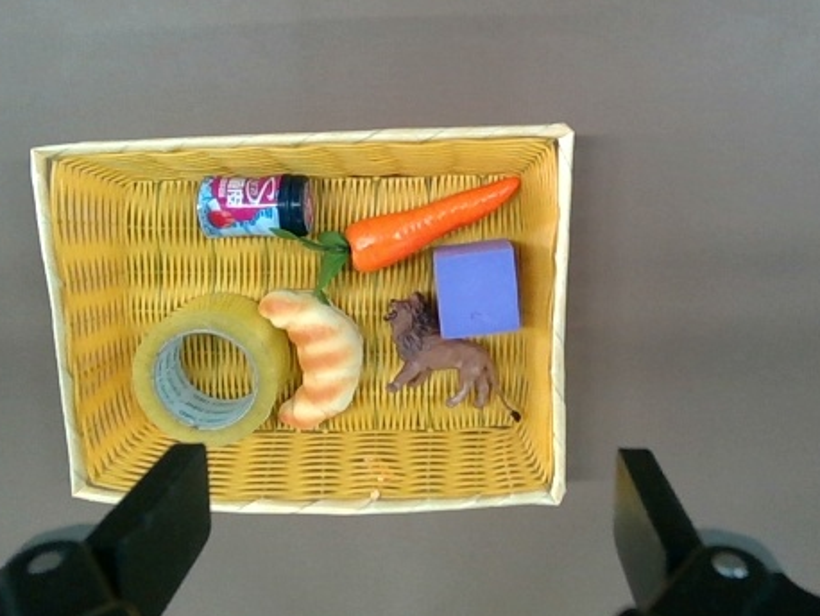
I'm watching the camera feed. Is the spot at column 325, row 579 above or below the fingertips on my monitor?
The spot at column 325, row 579 appears below the fingertips in the image.
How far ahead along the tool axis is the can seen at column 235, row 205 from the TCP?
Something like 35.9 centimetres.
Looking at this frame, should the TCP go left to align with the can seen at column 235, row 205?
Yes
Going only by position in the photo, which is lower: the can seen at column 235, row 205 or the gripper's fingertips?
In the photo, the gripper's fingertips appear lower than the can seen at column 235, row 205.
